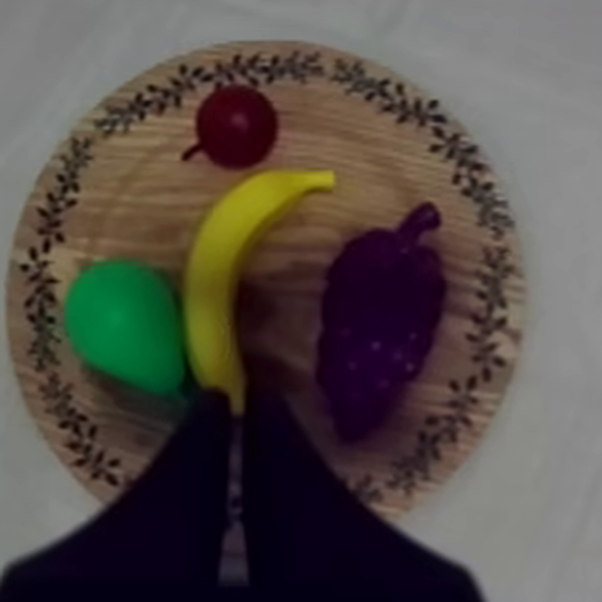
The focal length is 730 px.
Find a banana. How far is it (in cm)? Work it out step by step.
Position in the image: (223, 277)
Opposite edges: (196, 376), (280, 170)
Size in pixels = sqrt((280 - 196)^2 + (376 - 170)^2) = 222 px
True size: about 12.4 cm
Depth = focal length * true size / size in pixels = 730 * 12.4 / 222 = 40.8 cm
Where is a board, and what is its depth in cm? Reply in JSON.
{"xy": [458, 202], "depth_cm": 41.2}
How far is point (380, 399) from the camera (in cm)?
36.7
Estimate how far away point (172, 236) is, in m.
0.43
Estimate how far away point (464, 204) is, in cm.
41.1
